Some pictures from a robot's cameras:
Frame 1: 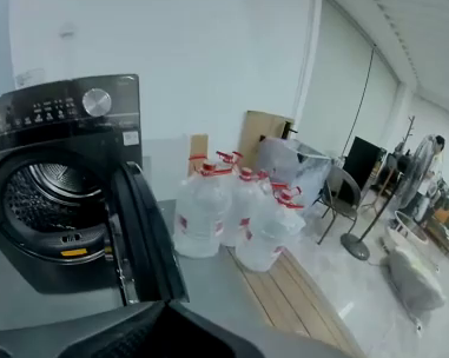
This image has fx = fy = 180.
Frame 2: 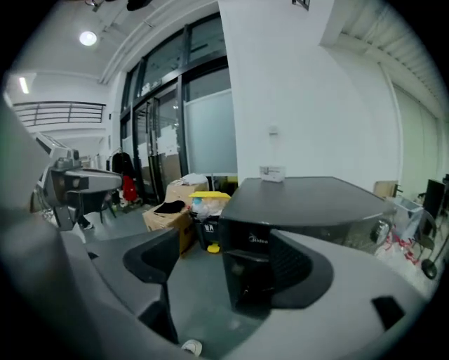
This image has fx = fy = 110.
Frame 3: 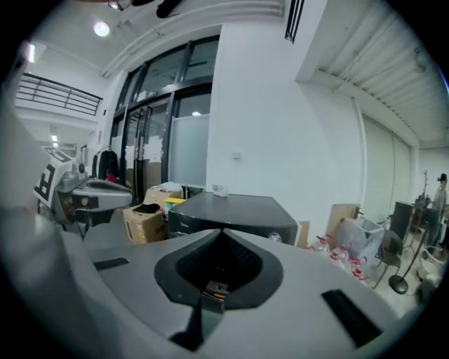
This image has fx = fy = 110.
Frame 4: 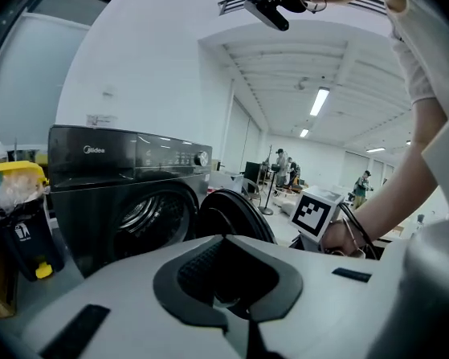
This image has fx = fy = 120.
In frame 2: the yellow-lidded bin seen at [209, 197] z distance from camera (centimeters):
90.5
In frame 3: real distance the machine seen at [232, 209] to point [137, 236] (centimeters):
129.3
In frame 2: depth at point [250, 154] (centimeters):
103.9
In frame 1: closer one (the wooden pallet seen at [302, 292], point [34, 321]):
point [34, 321]
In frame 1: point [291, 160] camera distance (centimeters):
147.0
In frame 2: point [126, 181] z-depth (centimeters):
189.4
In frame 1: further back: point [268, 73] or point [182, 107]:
point [268, 73]
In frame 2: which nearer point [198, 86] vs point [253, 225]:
point [253, 225]
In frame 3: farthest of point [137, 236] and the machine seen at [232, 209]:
point [137, 236]
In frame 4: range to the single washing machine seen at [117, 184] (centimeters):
23.9
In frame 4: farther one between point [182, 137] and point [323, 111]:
point [323, 111]
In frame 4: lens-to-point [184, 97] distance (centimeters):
128.2
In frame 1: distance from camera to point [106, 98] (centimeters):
34.1
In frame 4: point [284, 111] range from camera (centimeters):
328.5
